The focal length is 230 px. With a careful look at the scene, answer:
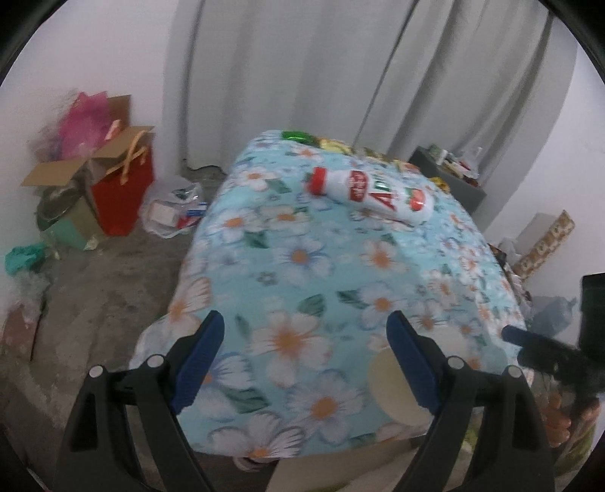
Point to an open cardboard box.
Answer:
[68, 170]

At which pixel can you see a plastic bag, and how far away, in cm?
[174, 208], 80.4 cm

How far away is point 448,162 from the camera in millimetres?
1159

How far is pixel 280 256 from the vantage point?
0.242 m

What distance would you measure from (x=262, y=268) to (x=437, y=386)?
0.189 meters

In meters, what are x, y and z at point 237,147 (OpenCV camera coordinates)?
(-0.332, -0.550, 1.082)

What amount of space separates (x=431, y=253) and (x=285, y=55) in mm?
1016

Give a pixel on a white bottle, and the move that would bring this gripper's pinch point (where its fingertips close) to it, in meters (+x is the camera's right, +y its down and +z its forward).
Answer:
(373, 195), offset (0.102, -0.119, 0.184)

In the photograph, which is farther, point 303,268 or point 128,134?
point 128,134

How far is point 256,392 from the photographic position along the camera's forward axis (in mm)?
148

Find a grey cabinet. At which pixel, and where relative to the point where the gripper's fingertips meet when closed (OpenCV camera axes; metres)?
[450, 178], offset (0.841, -0.463, 0.939)

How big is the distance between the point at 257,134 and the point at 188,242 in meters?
0.630

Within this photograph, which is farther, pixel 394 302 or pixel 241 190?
pixel 241 190

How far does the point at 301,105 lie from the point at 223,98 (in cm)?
37.7

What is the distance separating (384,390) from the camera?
0.551 ft

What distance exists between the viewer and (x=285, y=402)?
0.484ft

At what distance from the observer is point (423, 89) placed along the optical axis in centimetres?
86.9

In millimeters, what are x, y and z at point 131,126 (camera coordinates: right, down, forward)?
(-722, -541, 674)

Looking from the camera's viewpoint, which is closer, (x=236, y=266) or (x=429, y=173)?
(x=236, y=266)

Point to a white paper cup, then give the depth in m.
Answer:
[393,394], 0.166 m

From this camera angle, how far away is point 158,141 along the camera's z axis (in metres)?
0.790

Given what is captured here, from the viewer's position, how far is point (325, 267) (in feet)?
0.816

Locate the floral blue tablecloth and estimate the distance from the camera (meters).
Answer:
[303,265], 0.242 meters
